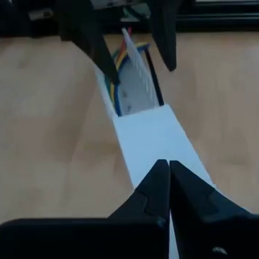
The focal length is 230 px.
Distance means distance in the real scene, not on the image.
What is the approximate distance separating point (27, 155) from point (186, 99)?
0.603 ft

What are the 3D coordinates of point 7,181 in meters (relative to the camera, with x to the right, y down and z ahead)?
(-0.115, 0.050, 0.229)

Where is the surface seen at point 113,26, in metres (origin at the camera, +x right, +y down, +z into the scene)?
(-0.026, -0.169, 0.387)

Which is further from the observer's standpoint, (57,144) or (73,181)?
(57,144)

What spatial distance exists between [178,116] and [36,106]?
175 mm

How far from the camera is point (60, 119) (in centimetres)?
27.7

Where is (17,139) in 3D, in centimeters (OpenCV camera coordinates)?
(-12.2, 1.1, 26.4)

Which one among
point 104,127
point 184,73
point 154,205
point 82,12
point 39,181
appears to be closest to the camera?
point 154,205

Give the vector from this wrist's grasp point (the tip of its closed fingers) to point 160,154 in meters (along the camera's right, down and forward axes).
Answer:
(0.004, -0.001, 0.056)

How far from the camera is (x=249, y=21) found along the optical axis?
35.2cm

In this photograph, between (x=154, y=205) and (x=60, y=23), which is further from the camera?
(x=60, y=23)

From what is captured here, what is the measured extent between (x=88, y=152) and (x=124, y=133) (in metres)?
0.07

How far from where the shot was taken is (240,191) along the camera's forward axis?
0.635 feet

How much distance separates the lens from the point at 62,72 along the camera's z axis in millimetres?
341

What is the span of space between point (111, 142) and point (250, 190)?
0.450 ft

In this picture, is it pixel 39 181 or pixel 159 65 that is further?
pixel 159 65

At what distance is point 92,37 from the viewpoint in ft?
0.67

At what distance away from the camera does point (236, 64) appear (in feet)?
1.02

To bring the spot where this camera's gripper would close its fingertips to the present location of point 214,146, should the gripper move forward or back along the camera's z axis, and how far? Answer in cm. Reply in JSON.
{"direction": "forward", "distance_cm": 11.9}

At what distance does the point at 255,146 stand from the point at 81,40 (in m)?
0.19

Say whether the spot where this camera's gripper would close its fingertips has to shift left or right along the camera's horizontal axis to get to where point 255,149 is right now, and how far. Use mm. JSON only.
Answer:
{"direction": "right", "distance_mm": 104}

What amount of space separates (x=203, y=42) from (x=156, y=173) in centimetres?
32.3

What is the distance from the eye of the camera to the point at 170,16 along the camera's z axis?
8.77 inches

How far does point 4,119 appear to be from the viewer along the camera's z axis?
0.29 meters

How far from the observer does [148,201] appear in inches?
2.63

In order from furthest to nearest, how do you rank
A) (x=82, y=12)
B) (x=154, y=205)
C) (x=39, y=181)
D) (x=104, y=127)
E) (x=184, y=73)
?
(x=184, y=73)
(x=104, y=127)
(x=39, y=181)
(x=82, y=12)
(x=154, y=205)

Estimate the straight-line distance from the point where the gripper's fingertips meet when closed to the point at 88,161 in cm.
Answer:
13.8
